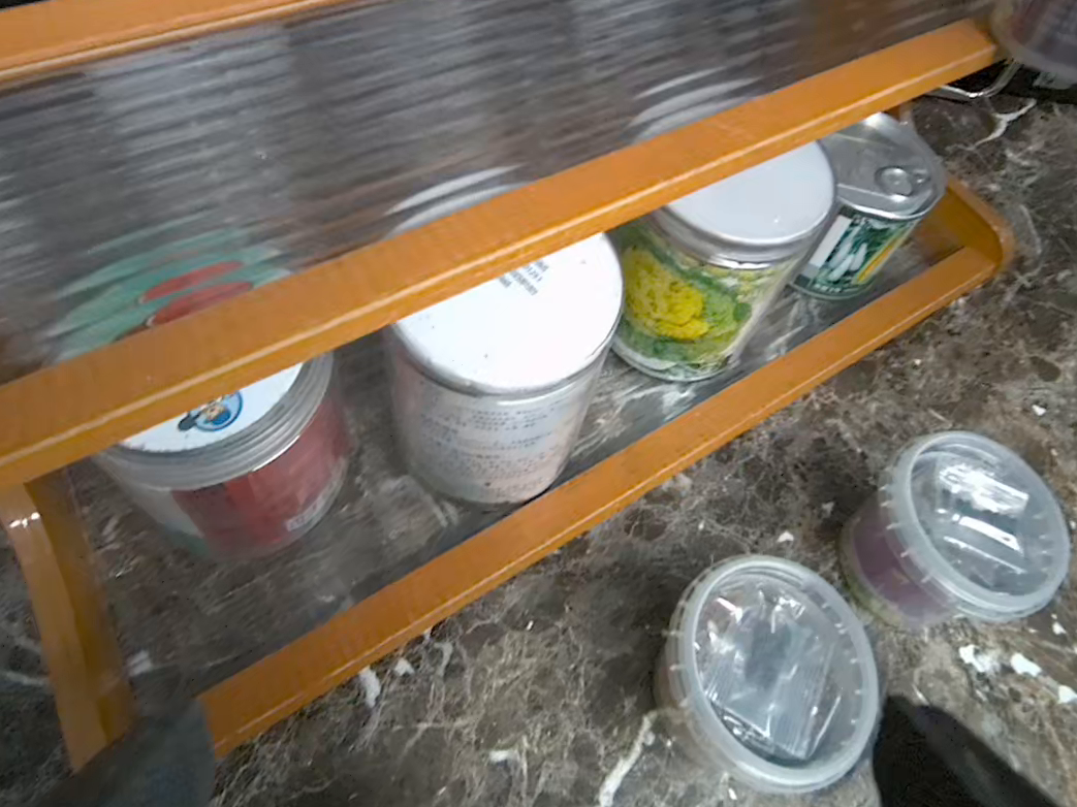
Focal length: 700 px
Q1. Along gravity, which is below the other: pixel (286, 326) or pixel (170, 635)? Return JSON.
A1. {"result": "pixel (170, 635)"}

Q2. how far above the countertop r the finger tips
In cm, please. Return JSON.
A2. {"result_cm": 19.5}

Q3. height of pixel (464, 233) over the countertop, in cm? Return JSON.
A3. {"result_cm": 15.8}

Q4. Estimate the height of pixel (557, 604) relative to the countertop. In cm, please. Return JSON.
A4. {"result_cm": 0.0}

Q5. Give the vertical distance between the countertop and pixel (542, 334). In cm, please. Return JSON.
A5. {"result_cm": 11.5}

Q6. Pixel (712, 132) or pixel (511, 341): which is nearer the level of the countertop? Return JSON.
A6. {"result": "pixel (511, 341)"}

